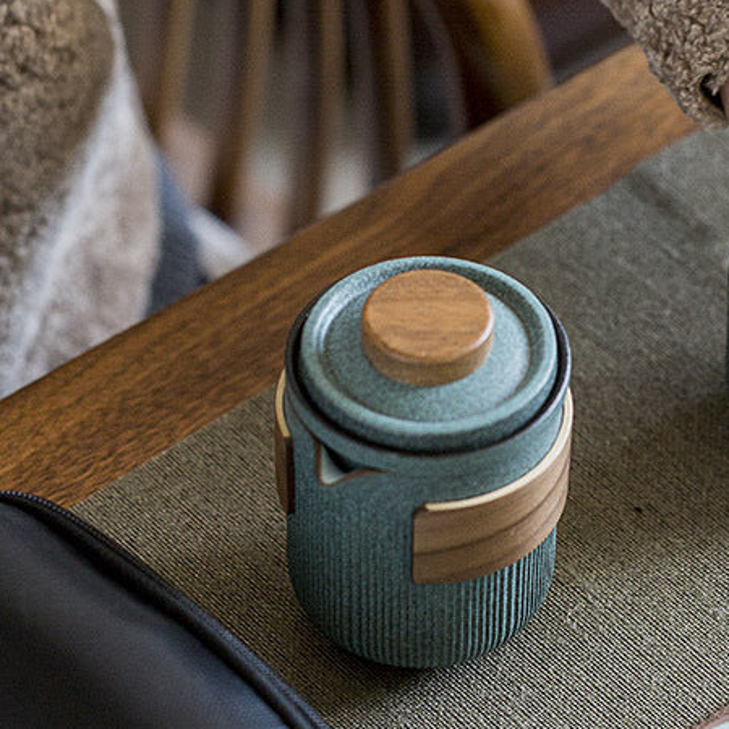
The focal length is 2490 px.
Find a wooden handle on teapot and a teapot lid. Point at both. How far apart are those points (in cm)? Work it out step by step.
Wooden handle on teapot: at (493, 520), depth ~ 72.8 cm
Teapot lid: at (428, 353), depth ~ 70.8 cm
Difference in the image plane ~ 5.0 cm
Depth difference = 72.8 - 70.8 = 2.0 cm
Distance = sqrt(difference in the image plane**2 + depth difference**2) = sqrt(5.0**2 + 2.0**2) = 5.4 cm
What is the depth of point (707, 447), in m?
0.854
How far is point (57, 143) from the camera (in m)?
0.945
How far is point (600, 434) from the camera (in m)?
0.856
